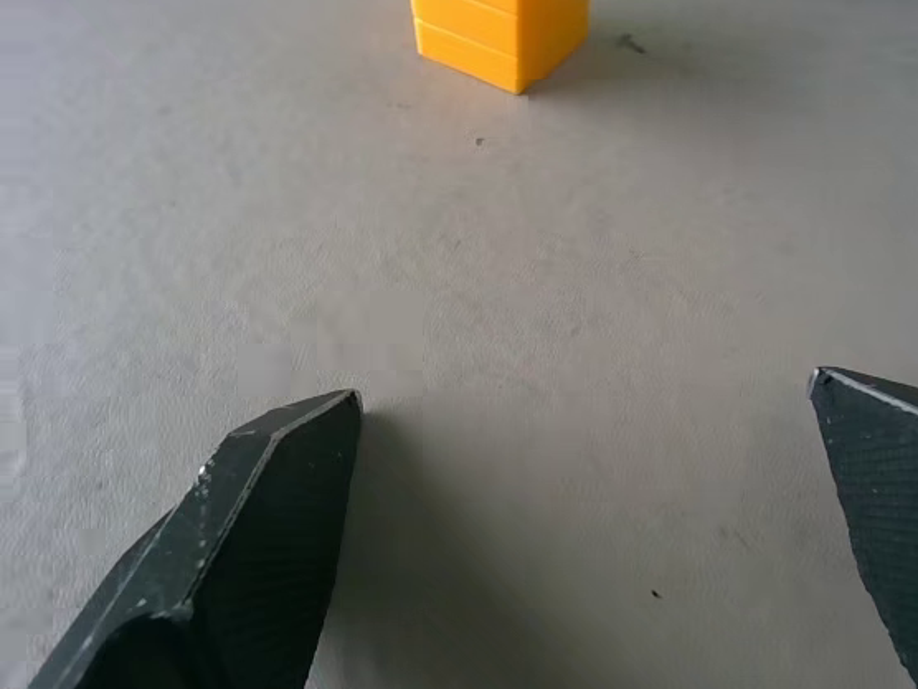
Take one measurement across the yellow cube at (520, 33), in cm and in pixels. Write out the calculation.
Real size: about 4.1 cm
Edge pixels: (415, 33), (586, 33)
Size in pixels = 586 - 415 = 171 px
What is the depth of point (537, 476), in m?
0.096
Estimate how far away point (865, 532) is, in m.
0.082
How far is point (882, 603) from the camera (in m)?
0.079
